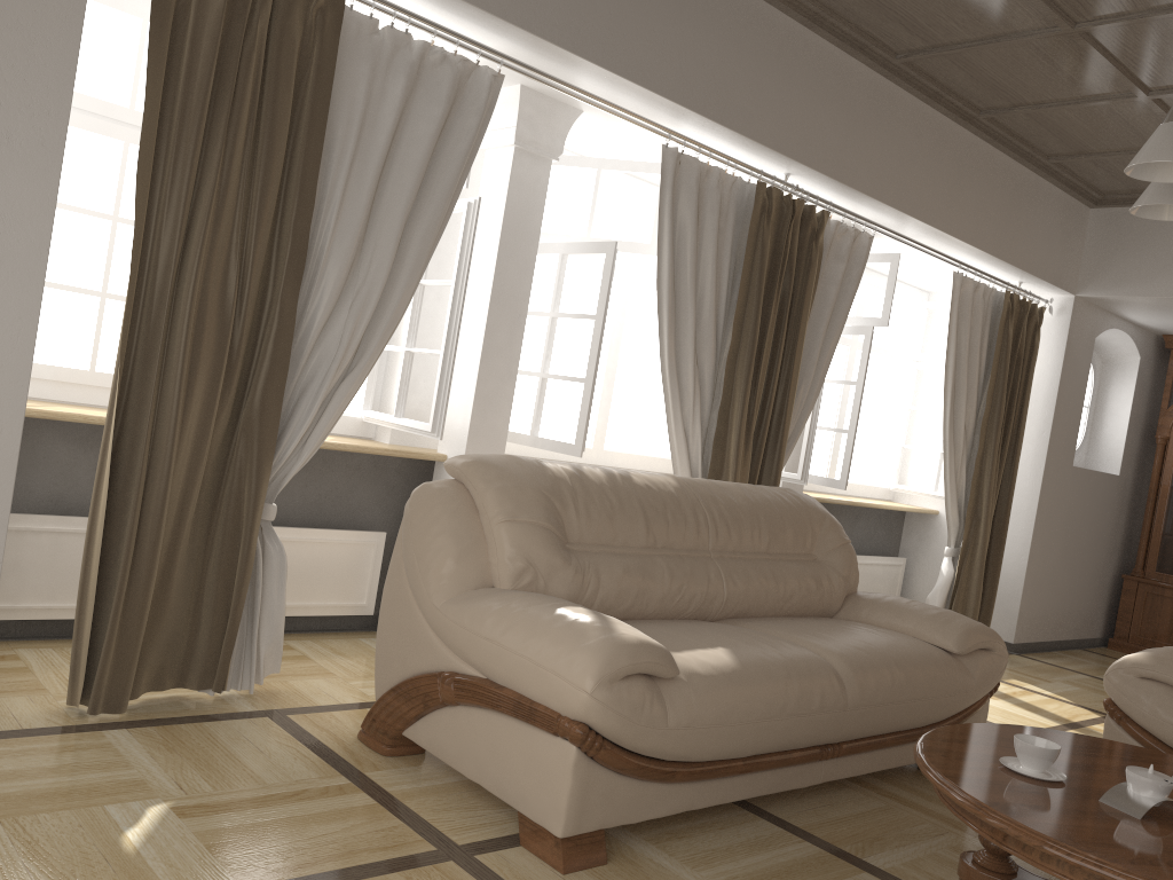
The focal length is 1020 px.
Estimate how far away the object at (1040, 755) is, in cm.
243.8
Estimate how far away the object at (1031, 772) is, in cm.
243.4
